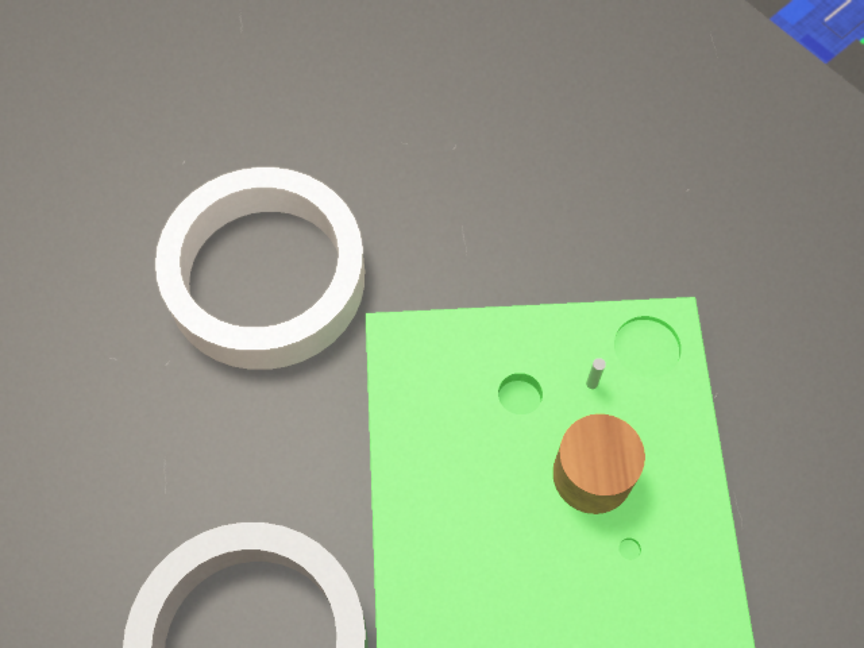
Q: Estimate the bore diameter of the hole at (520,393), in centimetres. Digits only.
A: 2.0
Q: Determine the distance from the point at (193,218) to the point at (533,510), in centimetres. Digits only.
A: 21.5
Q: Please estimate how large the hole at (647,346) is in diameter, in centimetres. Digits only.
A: 3.1
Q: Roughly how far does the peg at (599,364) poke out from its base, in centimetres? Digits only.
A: 2.4
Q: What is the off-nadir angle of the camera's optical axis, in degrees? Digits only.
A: 24
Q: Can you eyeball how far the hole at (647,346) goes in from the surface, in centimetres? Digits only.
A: 0.4
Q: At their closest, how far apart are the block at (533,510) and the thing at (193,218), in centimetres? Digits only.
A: 1.0
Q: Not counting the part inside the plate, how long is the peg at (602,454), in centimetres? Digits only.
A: 3.0
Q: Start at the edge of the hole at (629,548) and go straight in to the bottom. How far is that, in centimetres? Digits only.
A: 0.3
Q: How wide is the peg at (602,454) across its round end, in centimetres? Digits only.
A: 3.5
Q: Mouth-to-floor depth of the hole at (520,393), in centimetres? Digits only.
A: 1.0
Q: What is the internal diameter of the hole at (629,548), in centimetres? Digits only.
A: 0.9
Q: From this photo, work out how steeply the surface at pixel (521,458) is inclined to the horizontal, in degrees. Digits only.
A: 0
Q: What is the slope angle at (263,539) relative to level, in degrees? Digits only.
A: 0
